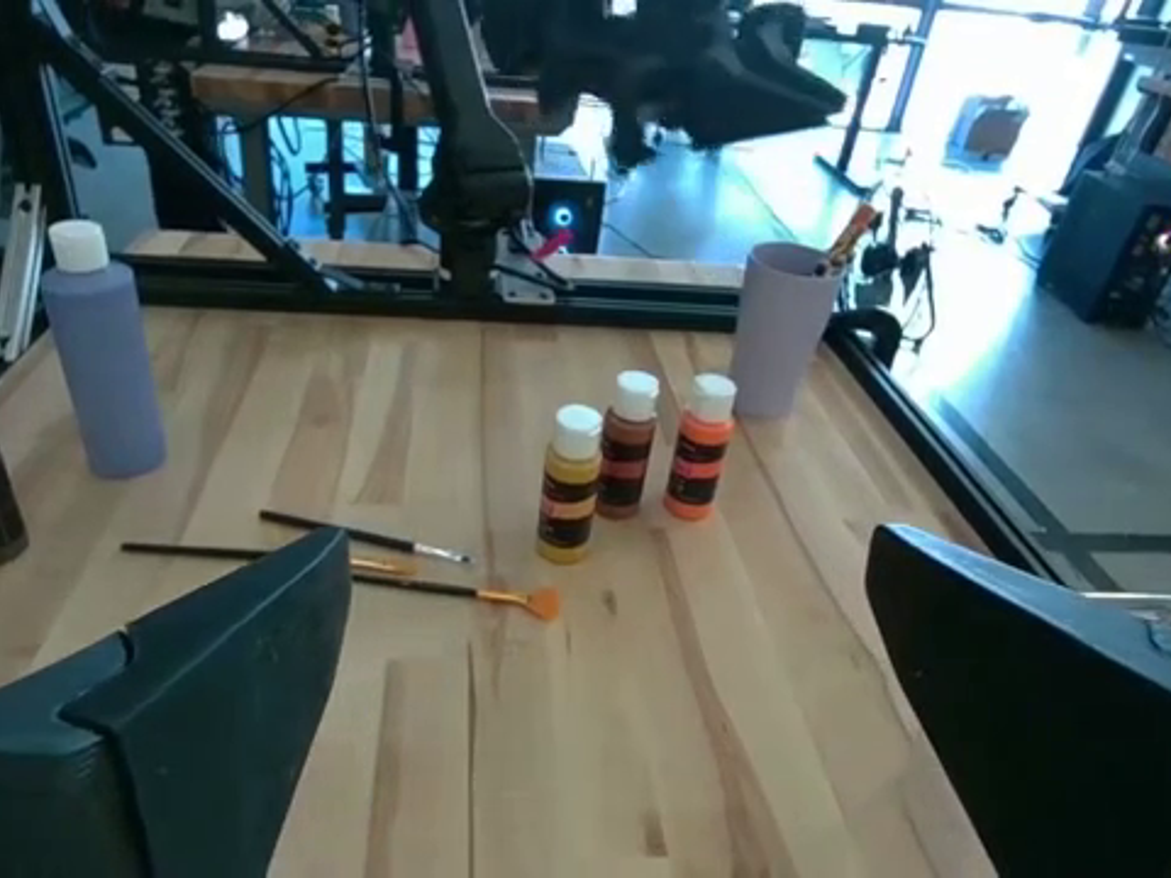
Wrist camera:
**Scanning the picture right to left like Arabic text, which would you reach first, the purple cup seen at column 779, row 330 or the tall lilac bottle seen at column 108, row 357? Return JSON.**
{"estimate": "the purple cup"}

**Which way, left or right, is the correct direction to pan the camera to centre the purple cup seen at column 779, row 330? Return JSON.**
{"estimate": "right"}

